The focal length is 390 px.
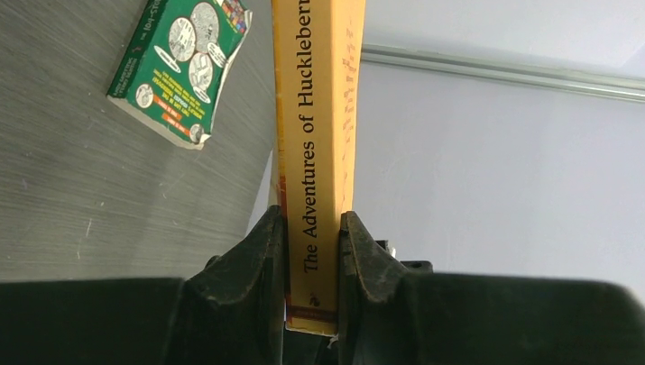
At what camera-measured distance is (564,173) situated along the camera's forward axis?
2.264ft

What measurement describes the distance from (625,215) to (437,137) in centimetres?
33.7

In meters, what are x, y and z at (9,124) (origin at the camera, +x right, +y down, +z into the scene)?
(-0.226, -0.042, 0.273)

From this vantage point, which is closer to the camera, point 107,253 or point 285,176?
point 285,176

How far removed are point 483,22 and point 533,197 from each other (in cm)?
31.3

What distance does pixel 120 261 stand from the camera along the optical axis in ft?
1.370

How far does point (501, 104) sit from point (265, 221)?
2.388 ft

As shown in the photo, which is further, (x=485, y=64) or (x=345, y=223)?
(x=485, y=64)

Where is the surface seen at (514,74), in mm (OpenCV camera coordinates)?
(353, -199, 714)

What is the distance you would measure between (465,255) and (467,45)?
1.225 ft

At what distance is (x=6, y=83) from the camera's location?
0.868 ft

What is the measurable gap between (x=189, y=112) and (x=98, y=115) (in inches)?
4.06

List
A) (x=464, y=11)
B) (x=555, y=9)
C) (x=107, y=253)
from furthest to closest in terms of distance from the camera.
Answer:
(x=464, y=11)
(x=555, y=9)
(x=107, y=253)

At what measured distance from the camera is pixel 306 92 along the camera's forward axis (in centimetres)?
11.0

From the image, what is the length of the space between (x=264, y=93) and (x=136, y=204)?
0.329 m

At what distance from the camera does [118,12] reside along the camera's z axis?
342mm

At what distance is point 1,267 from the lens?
0.291 metres

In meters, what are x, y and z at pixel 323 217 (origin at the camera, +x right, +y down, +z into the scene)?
(0.000, 0.011, 0.121)

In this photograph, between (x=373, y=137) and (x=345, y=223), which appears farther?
(x=373, y=137)

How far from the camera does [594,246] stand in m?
0.658

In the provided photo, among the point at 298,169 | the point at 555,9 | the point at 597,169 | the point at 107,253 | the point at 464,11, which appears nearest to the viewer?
the point at 298,169

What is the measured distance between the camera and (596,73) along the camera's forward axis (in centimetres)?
67.6

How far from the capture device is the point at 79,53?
12.35 inches
